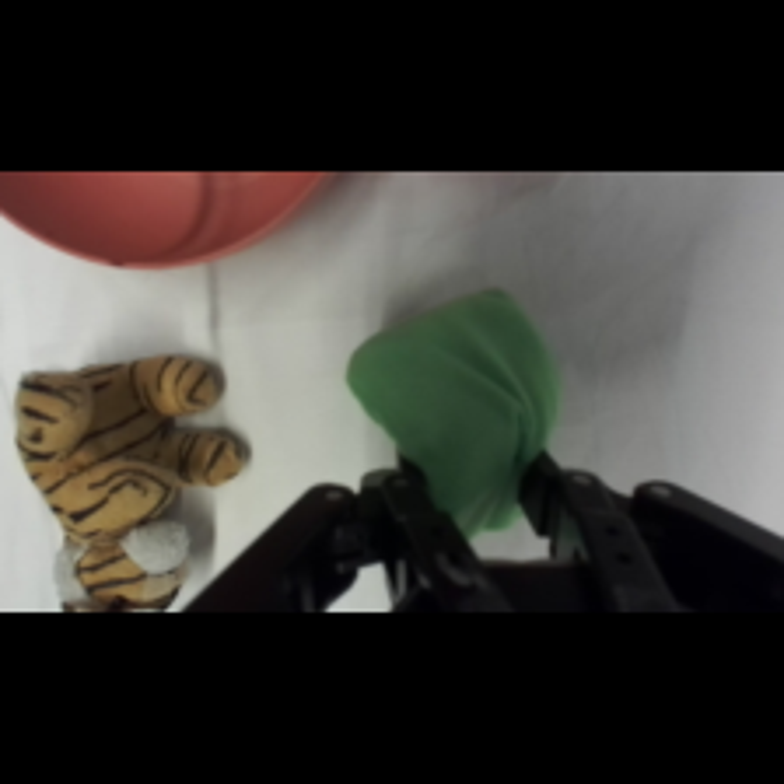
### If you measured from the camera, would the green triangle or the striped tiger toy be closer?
green triangle

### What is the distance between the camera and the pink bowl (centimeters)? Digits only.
18.6

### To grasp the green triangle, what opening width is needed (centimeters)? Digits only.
6.1

